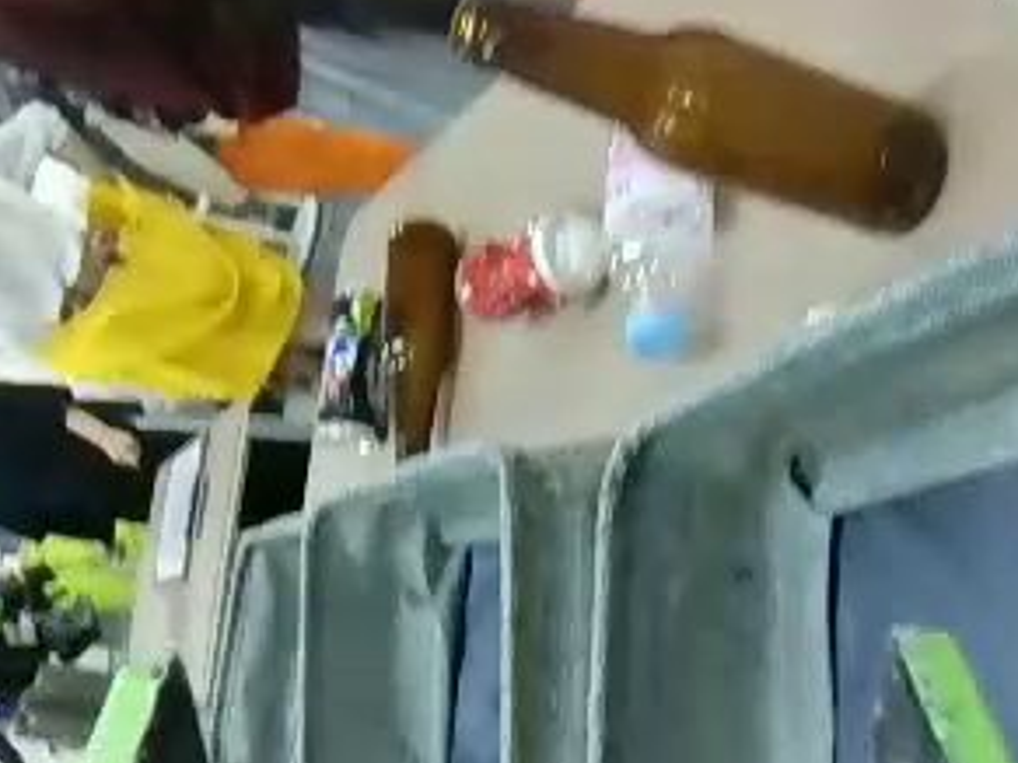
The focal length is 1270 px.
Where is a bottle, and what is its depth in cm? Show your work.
Location: (722, 106)
Opposite edges: (675, 162), (724, 35)
Apparent size = √((724 − 675)² + (162 − 35)²) = 136 px
True size ≈ 4.9 cm
Distance = focal length × true size ÷ apparent size = 1270 × 4.9 ÷ 136 = 45.8 cm
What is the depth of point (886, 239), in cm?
49.0
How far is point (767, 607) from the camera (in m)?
0.49
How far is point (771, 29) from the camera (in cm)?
60.4
